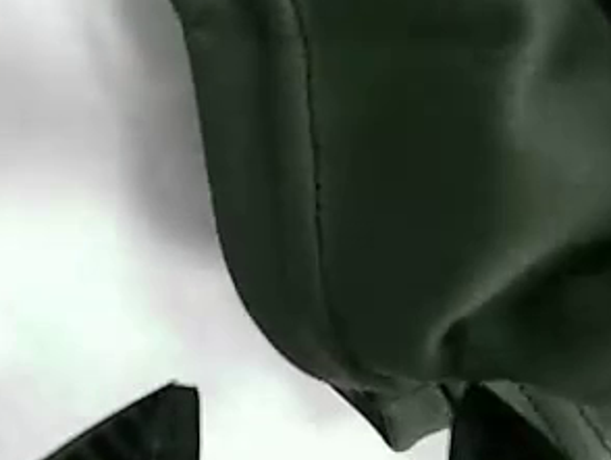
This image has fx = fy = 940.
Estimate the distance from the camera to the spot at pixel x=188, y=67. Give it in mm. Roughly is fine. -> Approximately 149 mm
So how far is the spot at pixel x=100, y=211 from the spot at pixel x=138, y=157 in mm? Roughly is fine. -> Approximately 12 mm
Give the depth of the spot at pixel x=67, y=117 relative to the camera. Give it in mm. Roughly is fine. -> Approximately 150 mm
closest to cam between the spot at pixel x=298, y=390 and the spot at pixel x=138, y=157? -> The spot at pixel x=138, y=157
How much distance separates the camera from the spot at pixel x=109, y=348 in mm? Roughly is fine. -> Approximately 175 mm
